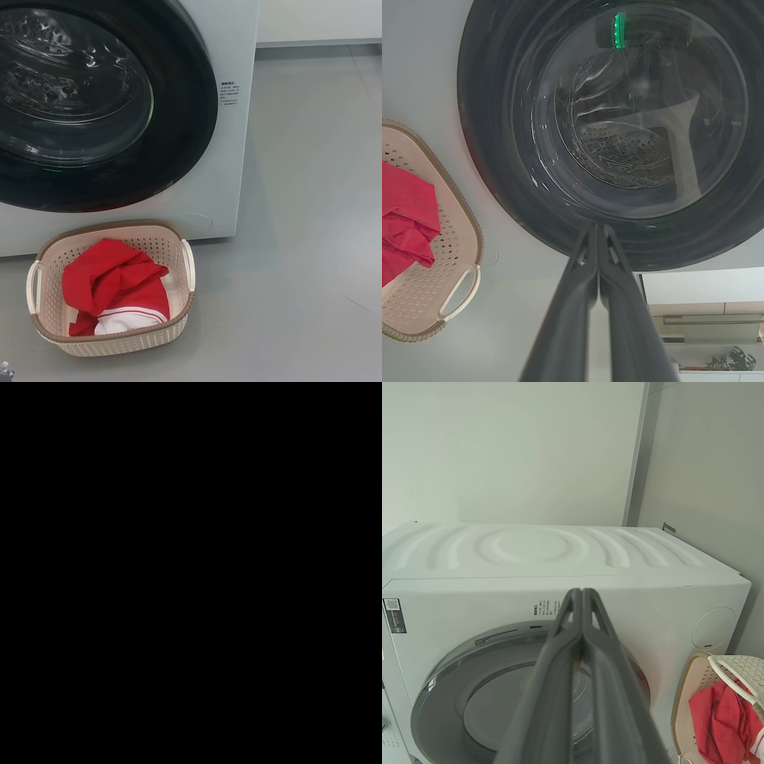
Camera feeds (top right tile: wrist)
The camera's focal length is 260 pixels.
**Which one's further back, the surface at 763,22 or the surface at 662,263?**
The surface at 662,263.

**How far from the camera would you say the door at 497,159 is?**
0.365 m.

**depth of the surface at 423,300**
0.419 m.

